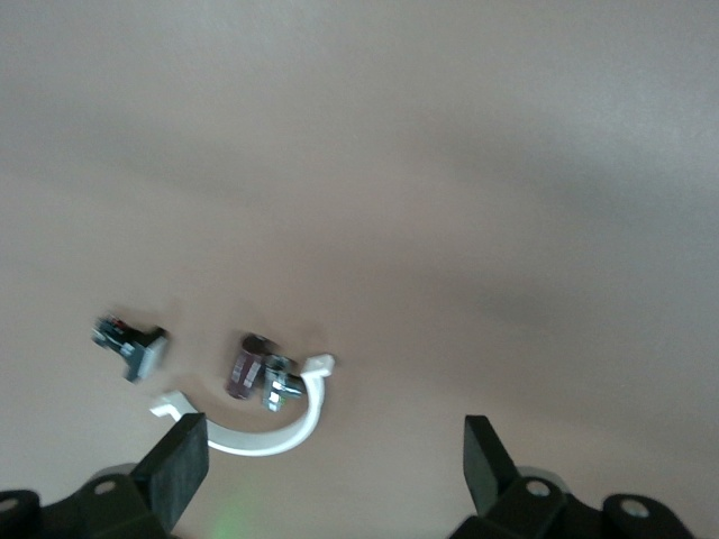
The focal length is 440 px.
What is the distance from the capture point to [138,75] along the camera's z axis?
0.326m

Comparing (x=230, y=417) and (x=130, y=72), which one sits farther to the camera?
(x=230, y=417)

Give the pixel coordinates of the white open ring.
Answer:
(270,437)

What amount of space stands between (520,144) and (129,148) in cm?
31.1

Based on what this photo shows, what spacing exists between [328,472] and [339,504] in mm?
57

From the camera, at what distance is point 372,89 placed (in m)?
0.322

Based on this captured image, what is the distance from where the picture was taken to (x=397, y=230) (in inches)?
14.54

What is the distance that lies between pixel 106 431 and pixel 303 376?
0.264 meters

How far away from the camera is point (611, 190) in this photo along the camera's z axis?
0.345 m

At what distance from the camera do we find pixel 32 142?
0.352 m

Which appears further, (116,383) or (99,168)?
(116,383)

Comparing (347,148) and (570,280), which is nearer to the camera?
(347,148)

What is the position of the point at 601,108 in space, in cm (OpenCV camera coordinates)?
(17.7, -12.3, 31.9)

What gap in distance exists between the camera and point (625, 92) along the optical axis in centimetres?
31.4

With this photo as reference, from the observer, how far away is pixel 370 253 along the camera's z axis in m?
0.380

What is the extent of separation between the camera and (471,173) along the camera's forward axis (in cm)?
34.5

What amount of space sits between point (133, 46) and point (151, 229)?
0.473 ft

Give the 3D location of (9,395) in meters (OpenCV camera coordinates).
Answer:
(-0.389, 0.134, 0.475)
